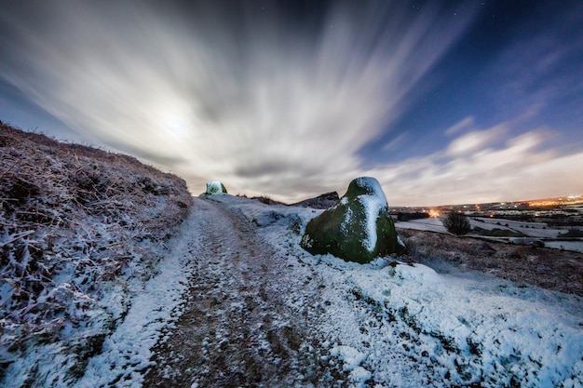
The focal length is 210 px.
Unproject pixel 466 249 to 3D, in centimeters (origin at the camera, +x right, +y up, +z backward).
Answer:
(912, -292, -1077)

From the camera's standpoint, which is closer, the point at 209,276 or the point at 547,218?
the point at 209,276

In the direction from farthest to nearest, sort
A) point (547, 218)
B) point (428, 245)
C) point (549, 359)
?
1. point (547, 218)
2. point (428, 245)
3. point (549, 359)

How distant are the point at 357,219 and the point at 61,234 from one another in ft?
26.2

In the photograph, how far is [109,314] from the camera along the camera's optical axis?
3.82 metres

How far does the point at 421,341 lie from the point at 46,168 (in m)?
9.82

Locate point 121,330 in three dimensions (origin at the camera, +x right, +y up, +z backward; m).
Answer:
(-3.03, -2.44, -3.68)

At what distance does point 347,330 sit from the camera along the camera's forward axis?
4.09 meters

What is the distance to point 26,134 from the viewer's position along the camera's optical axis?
9.08 meters

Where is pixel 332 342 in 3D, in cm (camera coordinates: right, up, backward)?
(76, -275, -380)

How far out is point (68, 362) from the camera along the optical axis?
2795 mm

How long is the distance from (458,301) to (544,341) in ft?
4.08

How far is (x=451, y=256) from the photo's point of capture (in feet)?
29.8

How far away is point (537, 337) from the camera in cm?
315

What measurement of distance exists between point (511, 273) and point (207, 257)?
1103cm

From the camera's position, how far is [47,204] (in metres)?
4.63

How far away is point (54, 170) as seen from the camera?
5.97 metres

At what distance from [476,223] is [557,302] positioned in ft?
62.1

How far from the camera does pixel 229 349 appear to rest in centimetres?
359

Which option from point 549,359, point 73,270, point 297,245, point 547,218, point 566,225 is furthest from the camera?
point 547,218

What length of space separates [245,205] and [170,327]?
16660 mm

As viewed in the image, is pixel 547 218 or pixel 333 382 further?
pixel 547 218

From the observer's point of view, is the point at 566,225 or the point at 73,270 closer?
the point at 73,270
